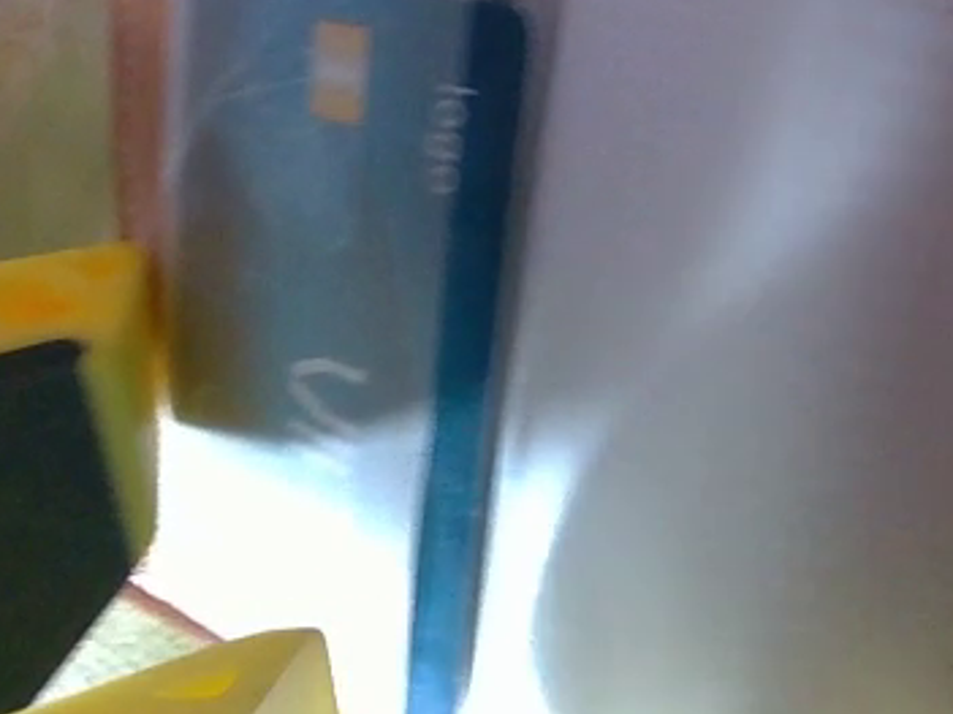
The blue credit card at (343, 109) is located 6.6 cm from the end effector's fingertips.
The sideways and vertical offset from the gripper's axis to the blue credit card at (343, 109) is 2.8 cm left and 3.7 cm up.
